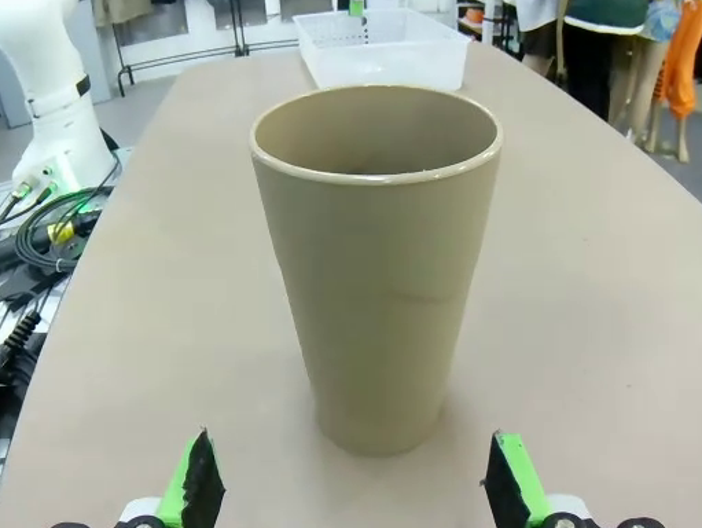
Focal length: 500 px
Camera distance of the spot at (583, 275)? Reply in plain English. 33.9 centimeters, roughly.
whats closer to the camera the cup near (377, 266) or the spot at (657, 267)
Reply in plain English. The cup near (377, 266), by the look of it.
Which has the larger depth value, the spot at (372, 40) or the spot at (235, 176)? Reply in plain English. The spot at (372, 40) is further away.
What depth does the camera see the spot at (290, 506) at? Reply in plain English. Estimated at 21.6 centimeters.
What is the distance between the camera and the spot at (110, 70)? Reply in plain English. It's about 347.8 centimeters away.
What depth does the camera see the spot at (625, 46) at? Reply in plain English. 174.2 centimeters, roughly.
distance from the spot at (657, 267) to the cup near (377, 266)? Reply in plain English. 30.4 centimeters
